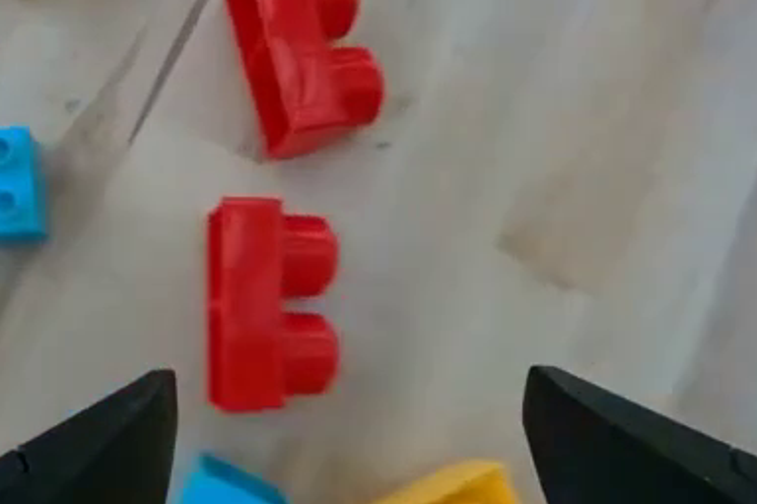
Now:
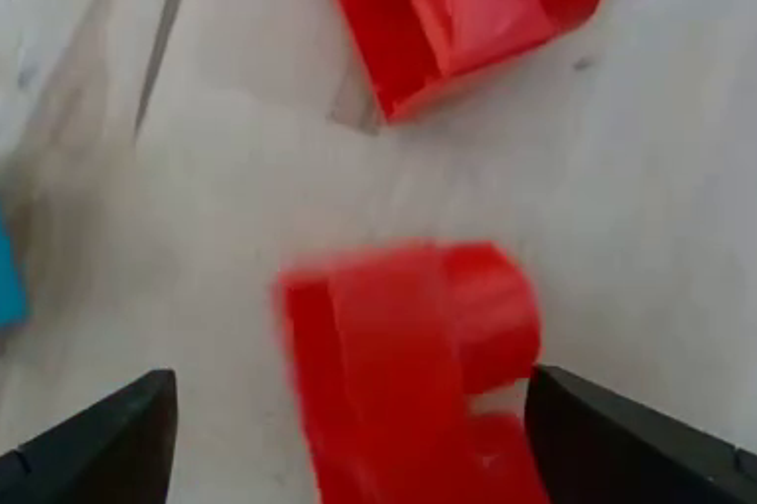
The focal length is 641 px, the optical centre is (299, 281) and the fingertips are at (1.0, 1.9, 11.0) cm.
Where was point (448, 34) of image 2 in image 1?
[294, 112]
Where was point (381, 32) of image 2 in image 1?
[269, 108]
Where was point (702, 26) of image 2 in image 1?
[447, 134]
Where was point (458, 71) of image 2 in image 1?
[298, 130]
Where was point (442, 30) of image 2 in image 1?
[292, 110]
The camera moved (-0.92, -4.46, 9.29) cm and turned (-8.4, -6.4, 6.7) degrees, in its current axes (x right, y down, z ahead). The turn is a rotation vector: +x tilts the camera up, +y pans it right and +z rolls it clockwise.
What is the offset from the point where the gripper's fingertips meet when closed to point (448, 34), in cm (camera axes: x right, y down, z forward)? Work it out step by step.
Match in image 1: (294, 112)
Lens distortion: small
Without the rotation = (294, 112) rotated by (8.4, 6.4, -6.7) degrees = (341, 3)
Shift in x = 341 − 448 = -107 px
Pixels from centre = 341 − 299 = 42 px
Depth = (focal length × move right − pixels from centre × move ahead) / shift = (641 × (-0.92) − 42 × 9.29) / (-107) = (-589.72 − 390.18) / (-107) = -979.9 / (-107) = 9.2 cm
Right of the camera = (x − centre x) × depth / focal length = (448 − 299) × 9.2 / 641 = 2.1 cm
Down from the camera = (y − centre y) × depth / focal length = (34 − 281) × 9.2 / 641 = -3.5 cm
From the fingertips = (right, down, depth) − fingertips = (2.1, -3.5, 9.2) − (1.0, 1.9, 11.0) = (1.1, -5.4, -1.8) cm
Would closing now pinch that exact spot? no
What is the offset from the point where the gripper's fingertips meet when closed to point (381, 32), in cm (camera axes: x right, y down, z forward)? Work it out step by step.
Match in image 1: (269, 108)
Lens distortion: small
Without the rotation = (269, 108) rotated by (8.4, 6.4, -6.7) degrees = (314, 3)
Shift in x = 314 − 381 = -67 px
Pixels from centre = 314 − 299 = 15 px
Depth = (focal length × move right − pixels from centre × move ahead) / shift = (641 × (-0.92) − 15 × 9.29) / (-67) = (-589.72 − 139.35) / (-67) = -729.07 / (-67) = 10.9 cm
Right of the camera = (x − centre x) × depth / focal length = (381 − 299) × 10.9 / 641 = 1.4 cm
Down from the camera = (y − centre y) × depth / focal length = (32 − 281) × 10.9 / 641 = -4.2 cm
From the fingertips = (right, down, depth) − fingertips = (1.4, -4.2, 10.9) − (1.0, 1.9, 11.0) = (0.4, -6.1, -0.1) cm
Would closing now pinch that exact spot? no
